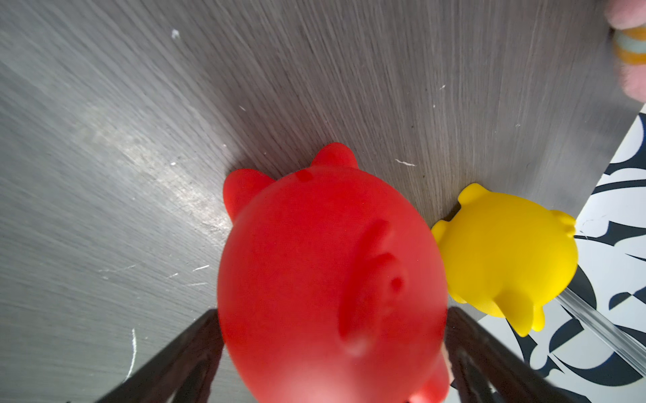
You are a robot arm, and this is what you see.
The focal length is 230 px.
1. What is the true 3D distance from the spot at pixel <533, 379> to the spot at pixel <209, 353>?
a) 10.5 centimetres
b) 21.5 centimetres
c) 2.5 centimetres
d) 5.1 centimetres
a
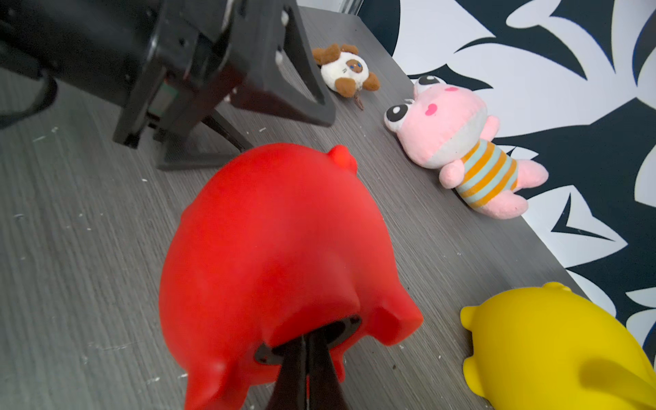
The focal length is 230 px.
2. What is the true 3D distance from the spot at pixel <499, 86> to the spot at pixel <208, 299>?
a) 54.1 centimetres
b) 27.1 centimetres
a
